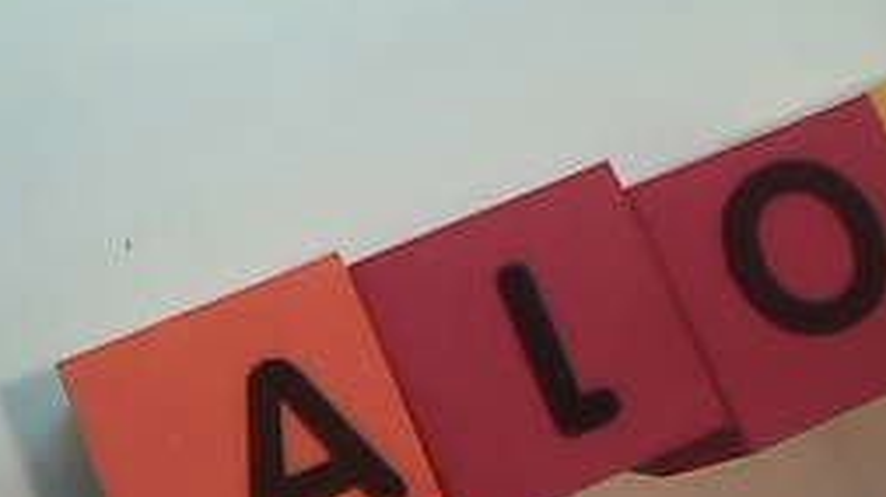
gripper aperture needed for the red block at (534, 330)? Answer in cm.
around 5.0 centimeters
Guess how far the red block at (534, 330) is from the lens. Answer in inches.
around 10.9 inches
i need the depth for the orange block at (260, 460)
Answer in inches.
around 10.4 inches
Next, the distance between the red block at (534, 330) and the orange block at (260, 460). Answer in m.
around 0.052 meters
